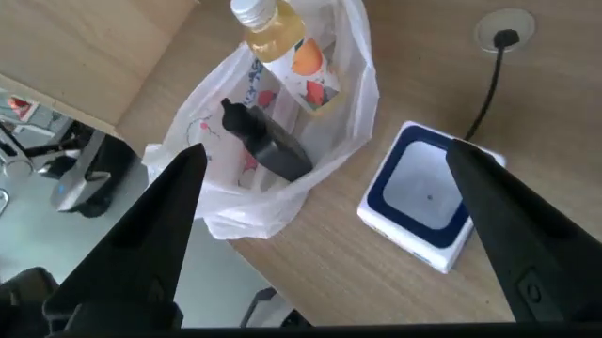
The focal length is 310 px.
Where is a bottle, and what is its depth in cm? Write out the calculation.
Position in the image: (287, 51)
Edge pixels: (265, 65), (309, 36)
Apparent size = sqrt((309 - 265)^2 + (65 - 36)^2) = 53 px
Actual size ≈ 5.6 cm
Depth = focal length * actual size / apparent size = 310 * 5.6 / 53 = 32.8 cm
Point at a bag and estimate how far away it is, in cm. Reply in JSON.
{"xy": [249, 201], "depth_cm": 33.3}
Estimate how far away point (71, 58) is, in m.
0.551
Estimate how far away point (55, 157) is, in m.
1.656
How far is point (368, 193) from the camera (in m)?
0.297
